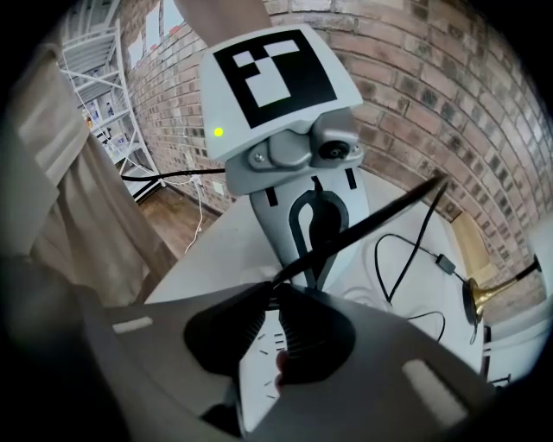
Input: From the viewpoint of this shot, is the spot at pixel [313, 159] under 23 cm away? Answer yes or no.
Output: Yes
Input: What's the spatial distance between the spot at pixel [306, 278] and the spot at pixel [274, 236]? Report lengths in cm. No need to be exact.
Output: 5 cm
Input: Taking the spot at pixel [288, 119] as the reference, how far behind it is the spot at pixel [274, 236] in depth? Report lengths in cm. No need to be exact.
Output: 4 cm
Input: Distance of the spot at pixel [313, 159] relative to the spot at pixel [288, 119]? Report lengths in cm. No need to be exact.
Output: 4 cm
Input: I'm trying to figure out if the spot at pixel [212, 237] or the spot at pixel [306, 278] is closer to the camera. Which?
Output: The spot at pixel [306, 278]
